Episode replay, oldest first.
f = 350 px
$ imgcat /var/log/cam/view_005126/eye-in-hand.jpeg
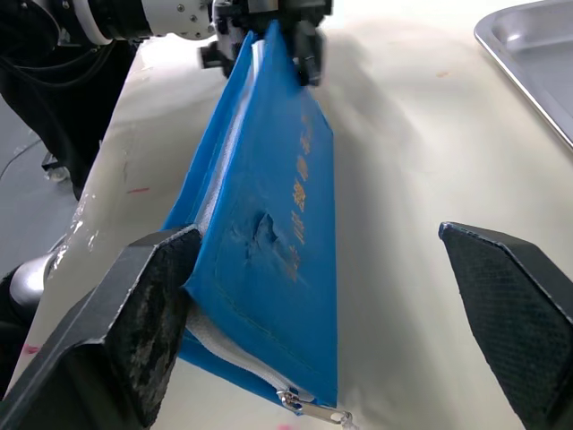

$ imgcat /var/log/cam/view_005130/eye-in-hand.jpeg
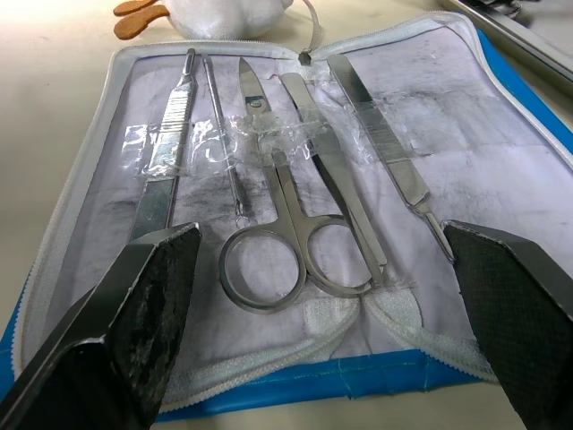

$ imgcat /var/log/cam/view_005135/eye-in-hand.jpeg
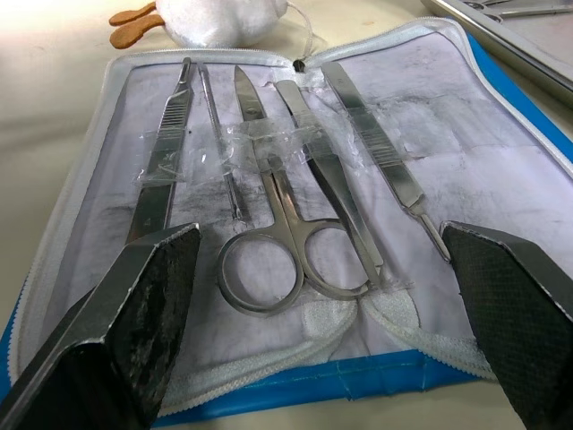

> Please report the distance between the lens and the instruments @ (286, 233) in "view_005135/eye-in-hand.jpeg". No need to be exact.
Roughly 10 centimeters.
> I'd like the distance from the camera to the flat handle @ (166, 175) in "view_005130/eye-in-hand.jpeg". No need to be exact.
I'd say 12 centimeters.
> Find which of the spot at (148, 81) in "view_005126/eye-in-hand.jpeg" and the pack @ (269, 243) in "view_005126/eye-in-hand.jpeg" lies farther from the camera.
The more distant is the spot at (148, 81) in "view_005126/eye-in-hand.jpeg".
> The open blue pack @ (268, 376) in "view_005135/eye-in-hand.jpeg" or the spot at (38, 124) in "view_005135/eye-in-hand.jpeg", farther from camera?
The spot at (38, 124) in "view_005135/eye-in-hand.jpeg", it's more distant.
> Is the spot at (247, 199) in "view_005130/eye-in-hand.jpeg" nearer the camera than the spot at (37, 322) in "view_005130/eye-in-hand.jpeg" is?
No
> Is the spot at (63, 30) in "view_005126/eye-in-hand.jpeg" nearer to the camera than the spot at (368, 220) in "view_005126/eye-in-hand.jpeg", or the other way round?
Should be the spot at (368, 220) in "view_005126/eye-in-hand.jpeg".
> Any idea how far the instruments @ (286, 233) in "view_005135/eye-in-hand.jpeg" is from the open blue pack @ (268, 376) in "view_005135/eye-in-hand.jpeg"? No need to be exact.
roughly 4 centimeters
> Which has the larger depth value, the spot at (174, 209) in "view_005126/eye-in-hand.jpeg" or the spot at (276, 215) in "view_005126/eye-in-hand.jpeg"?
The more distant is the spot at (276, 215) in "view_005126/eye-in-hand.jpeg".
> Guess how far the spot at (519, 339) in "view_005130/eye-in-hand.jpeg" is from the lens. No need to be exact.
Its depth is about 7 centimeters.
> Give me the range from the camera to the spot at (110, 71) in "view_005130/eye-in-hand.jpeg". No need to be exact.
The camera is 16 centimeters from the spot at (110, 71) in "view_005130/eye-in-hand.jpeg".
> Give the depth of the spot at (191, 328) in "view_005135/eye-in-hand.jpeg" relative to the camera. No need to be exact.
Looks like 8 centimeters.
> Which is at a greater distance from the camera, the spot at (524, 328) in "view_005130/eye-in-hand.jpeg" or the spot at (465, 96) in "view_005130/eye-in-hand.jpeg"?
The spot at (465, 96) in "view_005130/eye-in-hand.jpeg" is farther.
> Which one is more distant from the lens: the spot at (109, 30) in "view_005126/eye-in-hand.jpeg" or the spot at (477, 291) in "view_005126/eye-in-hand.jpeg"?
The spot at (109, 30) in "view_005126/eye-in-hand.jpeg" is the farther one.
